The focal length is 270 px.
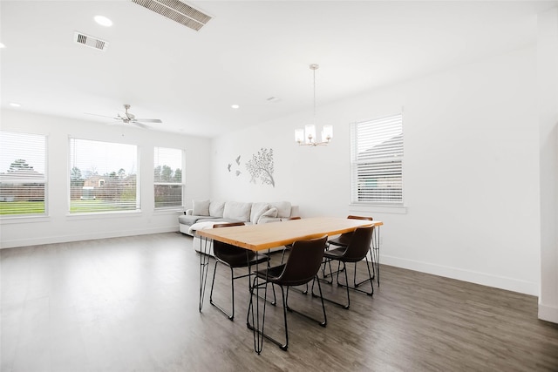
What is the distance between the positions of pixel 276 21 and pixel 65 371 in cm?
326

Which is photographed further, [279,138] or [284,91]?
[279,138]

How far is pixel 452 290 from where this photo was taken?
3.21m

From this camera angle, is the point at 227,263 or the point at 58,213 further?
the point at 58,213

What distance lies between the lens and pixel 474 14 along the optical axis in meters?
2.54

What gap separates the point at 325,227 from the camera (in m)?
2.91

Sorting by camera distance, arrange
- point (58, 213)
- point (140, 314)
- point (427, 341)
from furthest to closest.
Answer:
point (58, 213)
point (140, 314)
point (427, 341)

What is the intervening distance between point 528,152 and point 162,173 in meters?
7.69

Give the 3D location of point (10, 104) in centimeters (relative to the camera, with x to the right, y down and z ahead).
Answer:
(-514, -155, 516)

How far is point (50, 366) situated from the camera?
186 centimetres

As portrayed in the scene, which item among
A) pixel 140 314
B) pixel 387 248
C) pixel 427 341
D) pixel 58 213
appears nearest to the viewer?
pixel 427 341

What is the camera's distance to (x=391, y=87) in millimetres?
4266

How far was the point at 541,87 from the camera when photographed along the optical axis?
254 centimetres

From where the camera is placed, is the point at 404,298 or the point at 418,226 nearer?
the point at 404,298

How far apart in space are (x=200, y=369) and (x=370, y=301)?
188cm

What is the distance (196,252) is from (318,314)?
3.27m

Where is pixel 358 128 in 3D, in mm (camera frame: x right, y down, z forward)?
(1402, -1011, 4746)

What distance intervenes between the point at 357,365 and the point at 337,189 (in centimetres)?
335

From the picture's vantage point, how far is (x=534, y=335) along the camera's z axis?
2.22 meters

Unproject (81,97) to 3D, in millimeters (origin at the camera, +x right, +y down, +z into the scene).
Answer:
(-3424, -1542, 4684)

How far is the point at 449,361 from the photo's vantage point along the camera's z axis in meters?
1.89

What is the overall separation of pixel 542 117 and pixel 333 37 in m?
2.14

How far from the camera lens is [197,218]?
6781 millimetres
